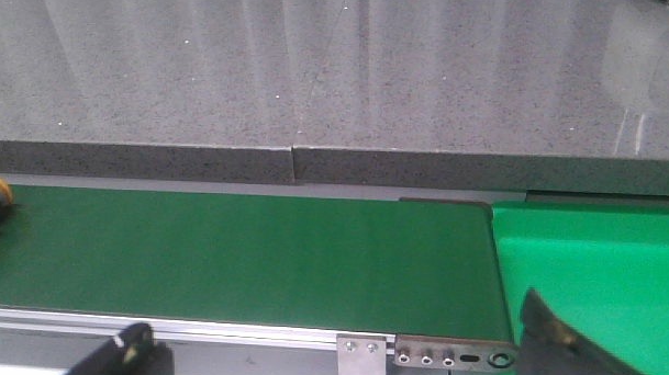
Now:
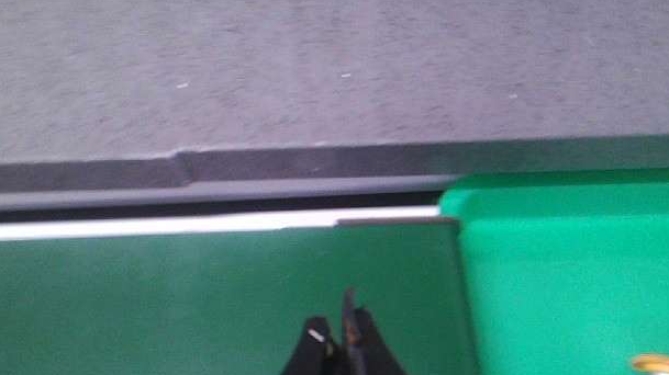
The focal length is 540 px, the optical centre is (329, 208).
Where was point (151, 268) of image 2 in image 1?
[267, 211]
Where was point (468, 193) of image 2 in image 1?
[500, 210]
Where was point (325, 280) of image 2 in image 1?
[390, 227]
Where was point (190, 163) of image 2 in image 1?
[300, 160]
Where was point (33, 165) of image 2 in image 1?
[196, 148]
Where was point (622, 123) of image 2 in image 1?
[612, 152]
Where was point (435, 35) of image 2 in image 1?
[478, 104]
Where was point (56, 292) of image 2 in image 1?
[200, 218]
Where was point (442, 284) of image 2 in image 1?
[477, 235]
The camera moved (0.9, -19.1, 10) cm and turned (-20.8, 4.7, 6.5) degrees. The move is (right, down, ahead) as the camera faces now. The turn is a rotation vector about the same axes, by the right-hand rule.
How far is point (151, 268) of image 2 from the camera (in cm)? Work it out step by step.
Match in image 1: (267, 211)
Lens distortion: small
Corrected for the turn = (267, 211) rotated by (20.8, -4.7, -6.5) degrees = (205, 16)
Shift in y = 16 − 268 = -252 px
Pixels from centre = 16 − 208 = -192 px
Depth = (focal length × move down − pixels from centre × move ahead) / shift = (540 × (-19.1) − (-192) × 10) / (-252) = (-10314 − (-1920)) / (-252) = -8394 / (-252) = 33.3 cm
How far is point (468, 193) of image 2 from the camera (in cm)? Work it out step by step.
Match in image 1: (500, 210)
Lens distortion: small
Corrected for the turn = (500, 210) rotated by (20.8, -4.7, -6.5) degrees = (450, -11)
Shift in y = -11 − 193 = -204 px
Pixels from centre = -11 − 208 = -219 px
Depth = (focal length × move down − pixels from centre × move ahead) / shift = (540 × (-19.1) − (-219) × 10) / (-204) = (-10314 − (-2190)) / (-204) = -8124 / (-204) = 39.8 cm
